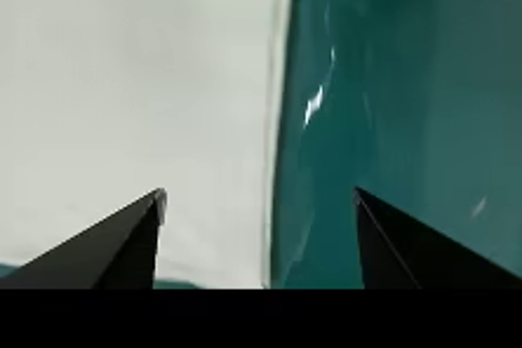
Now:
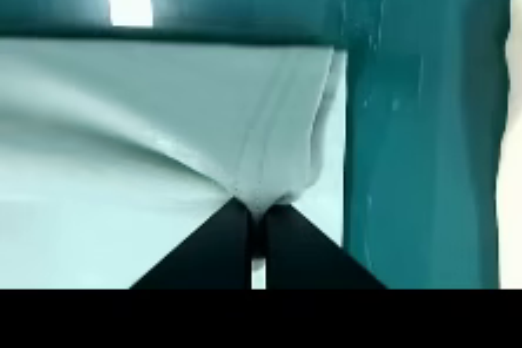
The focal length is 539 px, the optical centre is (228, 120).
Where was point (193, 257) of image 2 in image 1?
on the gripper
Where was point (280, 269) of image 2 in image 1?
on the gripper
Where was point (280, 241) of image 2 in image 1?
on the gripper
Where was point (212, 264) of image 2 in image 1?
on the gripper
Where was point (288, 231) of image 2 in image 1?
on the gripper
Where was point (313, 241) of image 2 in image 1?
on the gripper
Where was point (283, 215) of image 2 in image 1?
on the gripper
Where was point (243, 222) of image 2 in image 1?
on the gripper
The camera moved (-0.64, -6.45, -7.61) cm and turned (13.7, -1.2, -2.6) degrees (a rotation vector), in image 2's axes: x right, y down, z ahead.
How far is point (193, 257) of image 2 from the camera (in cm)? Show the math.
Same point in image 1: it moves with the camera, so can't triangulate
Estimated depth ~ 11.7 cm
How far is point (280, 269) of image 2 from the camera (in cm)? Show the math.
Same point in image 1: it moves with the camera, so can't triangulate
Estimated depth ~ 12.0 cm
